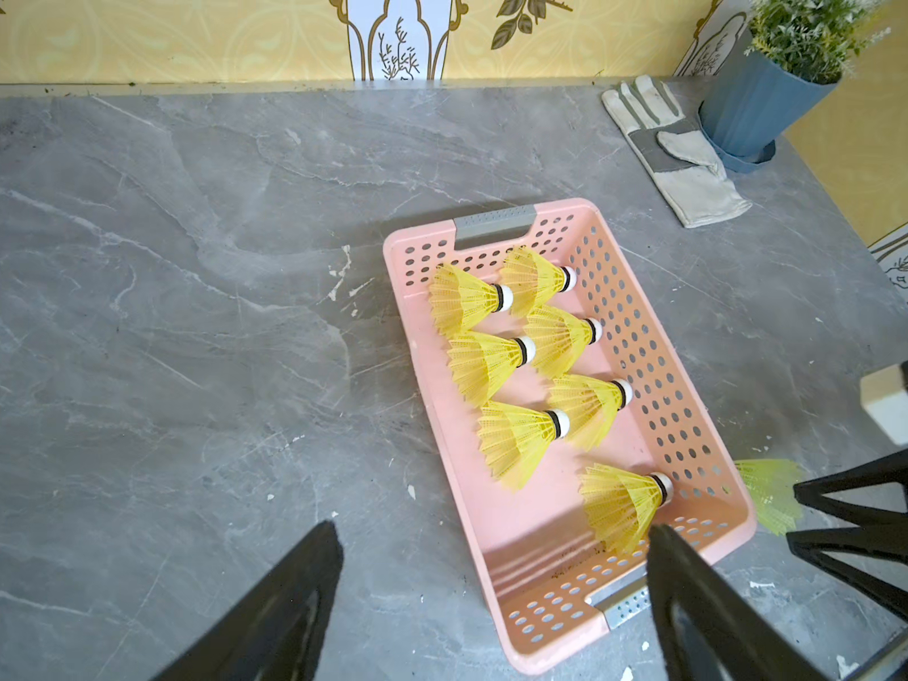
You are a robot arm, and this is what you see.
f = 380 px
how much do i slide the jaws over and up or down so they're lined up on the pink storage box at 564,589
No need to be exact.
6 cm to the right and 20 cm down, roughly.

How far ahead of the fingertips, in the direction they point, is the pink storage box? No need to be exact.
11 cm along the approach axis.

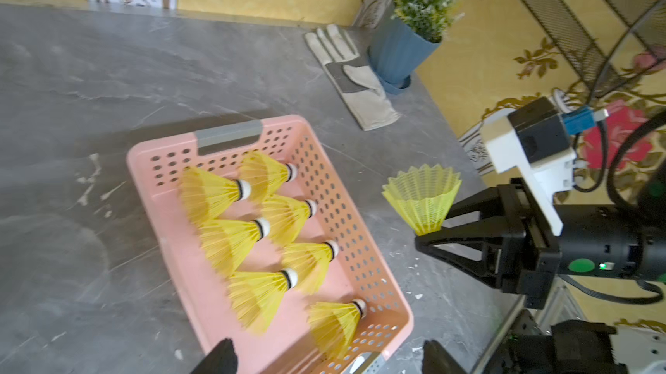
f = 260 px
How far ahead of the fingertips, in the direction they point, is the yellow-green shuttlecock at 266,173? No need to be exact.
26 cm along the approach axis.

